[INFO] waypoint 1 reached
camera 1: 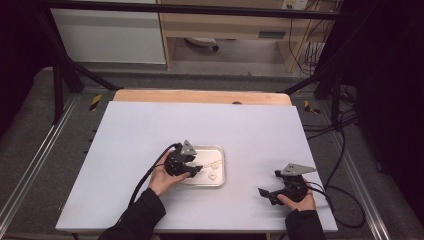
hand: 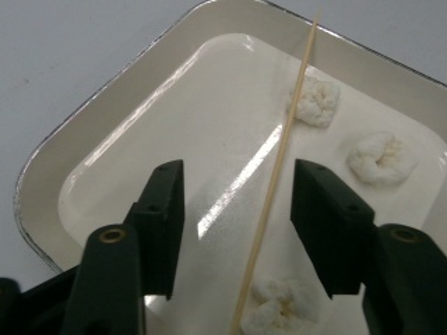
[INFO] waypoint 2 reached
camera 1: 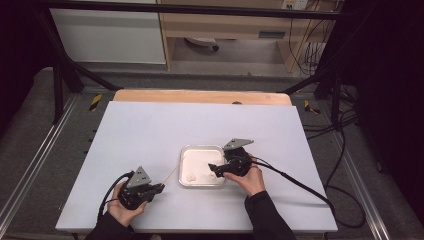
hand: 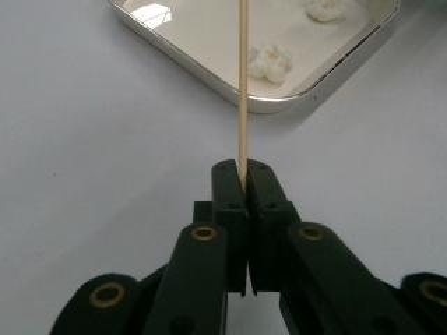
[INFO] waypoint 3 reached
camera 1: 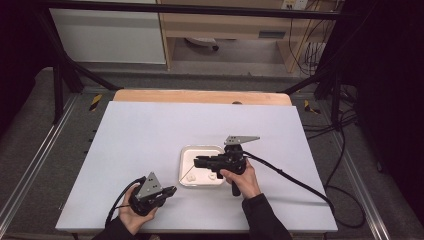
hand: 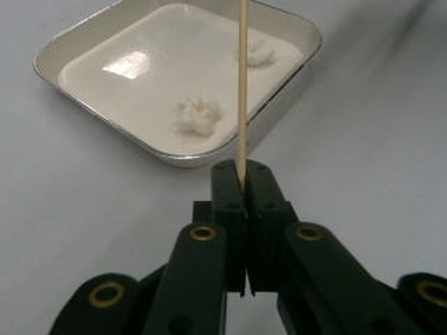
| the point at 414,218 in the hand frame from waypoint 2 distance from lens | 0.144 m. |
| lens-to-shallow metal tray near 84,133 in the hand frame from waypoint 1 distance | 0.128 m. |
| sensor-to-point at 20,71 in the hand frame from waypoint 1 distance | 0.156 m. |
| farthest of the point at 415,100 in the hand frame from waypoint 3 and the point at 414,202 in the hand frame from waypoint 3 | The point at 415,100 in the hand frame from waypoint 3. |
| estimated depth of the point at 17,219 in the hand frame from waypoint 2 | 0.125 m. |
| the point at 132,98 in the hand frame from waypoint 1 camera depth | 0.140 m. |
